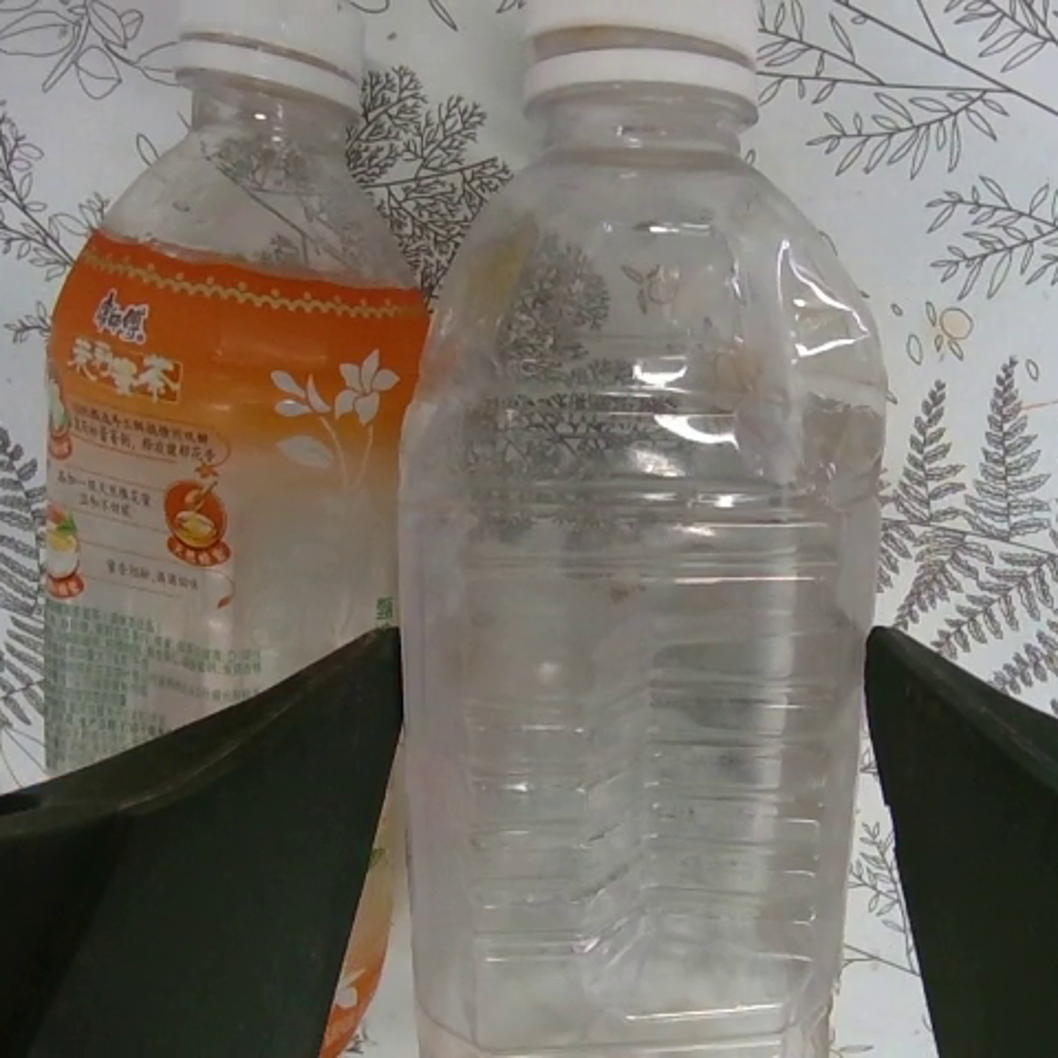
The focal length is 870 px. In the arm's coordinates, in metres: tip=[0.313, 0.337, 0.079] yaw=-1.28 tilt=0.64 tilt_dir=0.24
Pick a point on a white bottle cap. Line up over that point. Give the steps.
White bottle cap: pixel (305, 45)
Spot straight below the gripper: (634, 650)
Error right in the image ≈ -0.053 m
Error up in the image ≈ 0.101 m
Image right, in the arm's axes = (cos(yaw), sin(yaw)) = (cos(-1.28), sin(-1.28)) = (0.287, -0.958)
Image up, in the arm's axes = (-sin(yaw), cos(yaw)) = (0.958, 0.287)
Move = error right * image right + error up * image up = -0.053 * (0.287, -0.958) + 0.101 * (0.958, 0.287) = (0.082, 0.080) m
New position = tip + move = (0.313, 0.337) + (0.082, 0.080) = (0.395, 0.417) m
Distance to move = sqrt(0.082^2 + 0.080^2) = 0.115 m
Lined up already (within 0.02 m)? 0.115 >= 0.02, so no
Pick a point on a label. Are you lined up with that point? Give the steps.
Label: pixel (228, 397)
Spot straight below the gripper: (634, 650)
Error right in the image ≈ -0.065 m
Error up in the image ≈ 0.044 m
Image right, in the arm's axes = (cos(yaw), sin(yaw)) = (cos(-1.28), sin(-1.28)) = (0.287, -0.958)
Image up, in the arm's axes = (-sin(yaw), cos(yaw)) = (0.958, 0.287)
Move = error right * image right + error up * image up = -0.065 * (0.287, -0.958) + 0.044 * (0.958, 0.287) = (0.023, 0.075) m
New position = tip + move = (0.313, 0.337) + (0.023, 0.075) = (0.336, 0.412) m
Distance to move = sqrt(0.023^2 + 0.075^2) = 0.078 m
Lined up (within 0.02 m)? 0.078 >= 0.02, so no
